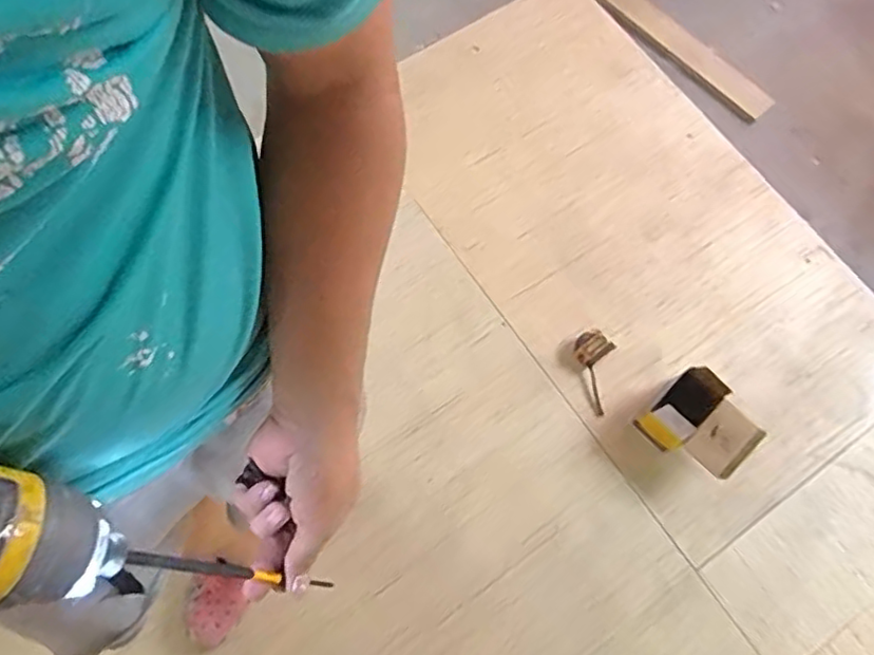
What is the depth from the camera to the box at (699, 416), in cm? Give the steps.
Edges: (665, 390), (740, 465)
True size across the line of sight ~ 19.0 cm
Size in the image = sqrt((740 - 665)**2 + (465 - 390)**2) = 106 px
Focal length ~ 650 px
Distance = focal length * true size / size in the image = 650 * 19.0 / 106 = 116.5 cm
